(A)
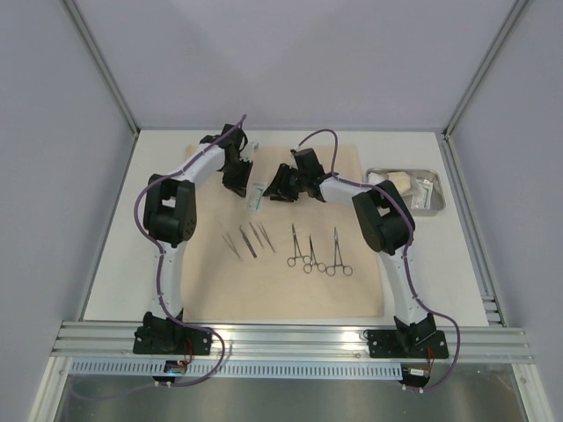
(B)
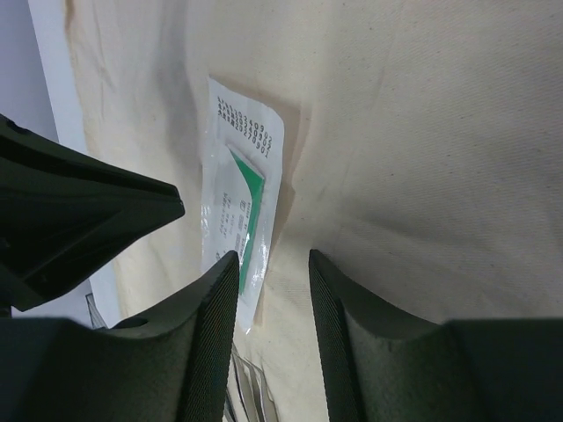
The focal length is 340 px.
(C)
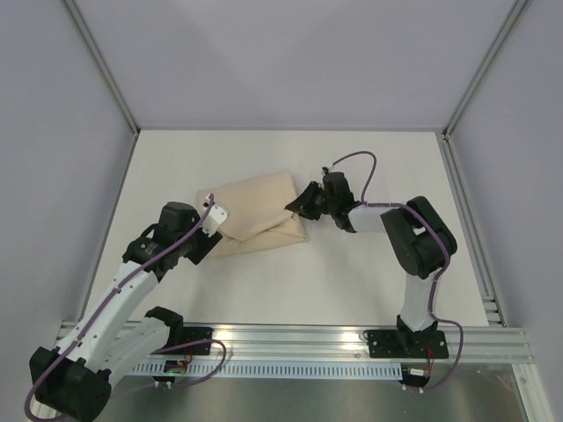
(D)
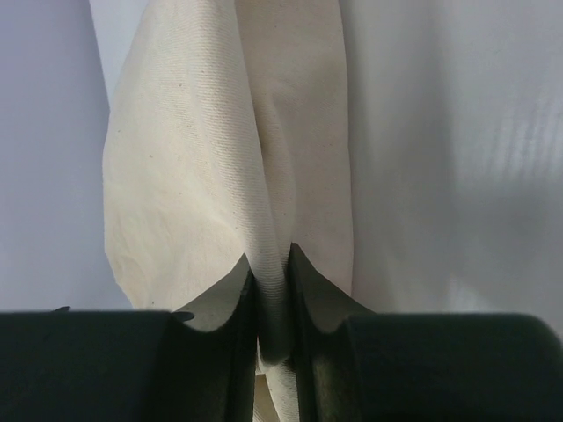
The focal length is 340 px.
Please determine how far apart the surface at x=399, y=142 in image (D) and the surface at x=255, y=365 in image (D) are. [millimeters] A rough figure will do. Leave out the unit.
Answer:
96
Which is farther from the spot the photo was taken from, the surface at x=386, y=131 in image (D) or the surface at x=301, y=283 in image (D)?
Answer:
surface at x=386, y=131 in image (D)
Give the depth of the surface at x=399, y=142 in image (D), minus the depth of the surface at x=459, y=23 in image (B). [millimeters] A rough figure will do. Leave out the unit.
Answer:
53
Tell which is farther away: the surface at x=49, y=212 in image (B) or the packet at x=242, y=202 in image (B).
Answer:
packet at x=242, y=202 in image (B)
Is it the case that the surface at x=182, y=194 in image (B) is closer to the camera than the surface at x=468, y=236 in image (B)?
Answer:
No
